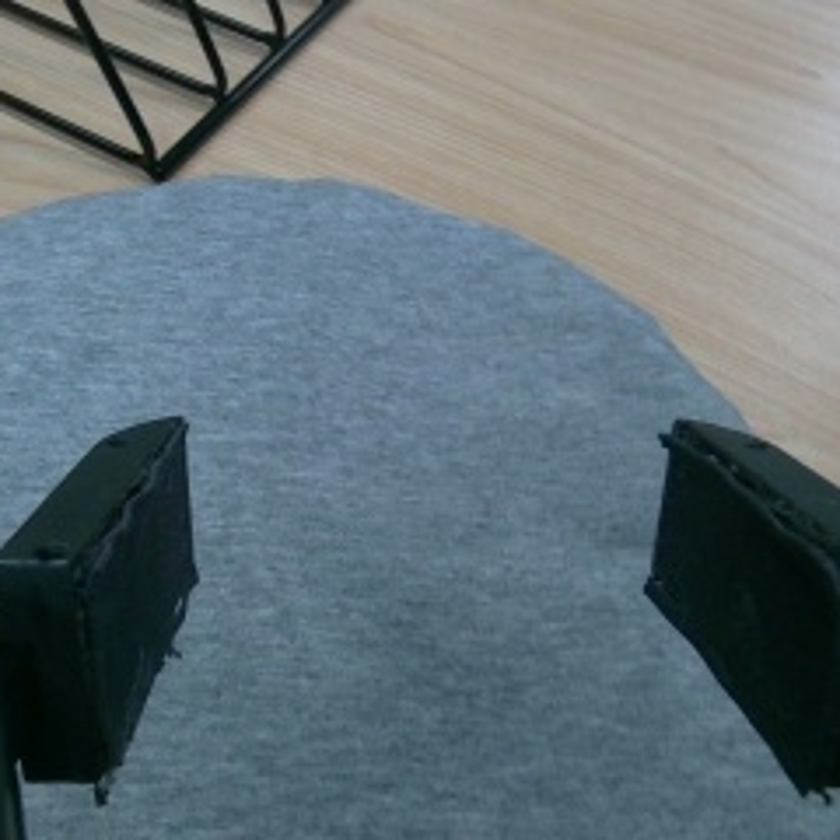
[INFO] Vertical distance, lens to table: 14 cm
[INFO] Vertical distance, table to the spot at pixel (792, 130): 0 cm
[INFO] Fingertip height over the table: 4 cm
